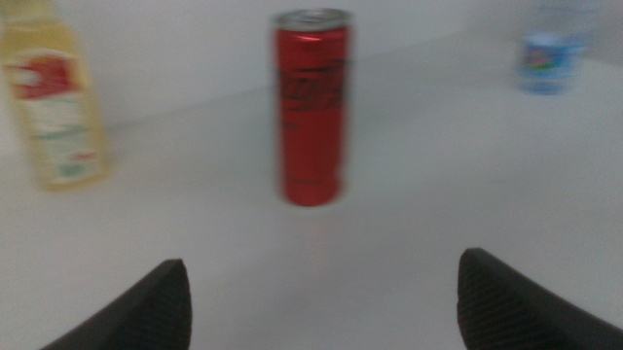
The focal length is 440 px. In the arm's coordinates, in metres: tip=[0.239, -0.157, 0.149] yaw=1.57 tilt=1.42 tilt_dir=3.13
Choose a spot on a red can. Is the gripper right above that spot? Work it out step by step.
Red can: at (311, 102)
Going straight down, the gripper lands: below the image
Error right in the image ≈ -0.002 m
Error up in the image ≈ 0.205 m
Image right, in the arm's axes = (cos(yaw), sin(yaw)) = (cos(1.57), sin(1.57)) = (0.001, 1.000)
Image up, in the arm's axes = (-sin(yaw), cos(yaw)) = (-1.000, 0.001)
Move = error right × image right + error up × image up = -0.002 × (0.001, 1.000) + 0.205 × (-1.000, 0.001) = (-0.205, -0.002) m
Goal = tip + move = (0.239, -0.157) + (-0.205, -0.002) = (0.034, -0.159) m
Length of the move = √((-0.205)² + (-0.002)²) = 0.205 m
Lined up (within 0.02 m)? 0.205 ≥ 0.02, so no
